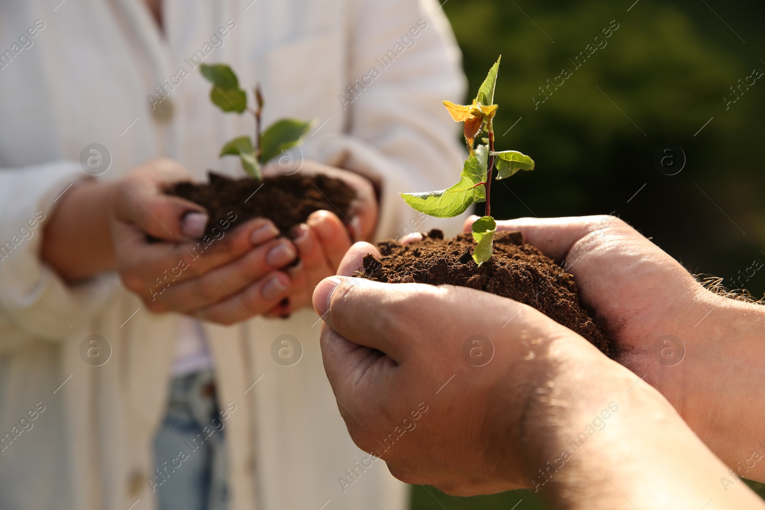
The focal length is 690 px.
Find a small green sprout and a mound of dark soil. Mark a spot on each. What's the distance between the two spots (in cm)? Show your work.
Small green sprout: at (474, 168), depth ≈ 28.8 cm
Mound of dark soil: at (492, 275), depth ≈ 29.2 cm
Offset in the image plane ≈ 4.5 cm
Depth offset = 29.2 - 28.8 = 0.4 cm
Distance = √(offset in the image plane² + depth offset²) = √(4.5² + 0.4²) = 4.5 cm
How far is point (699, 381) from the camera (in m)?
0.306
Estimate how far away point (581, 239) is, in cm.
33.3
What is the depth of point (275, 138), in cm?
40.4
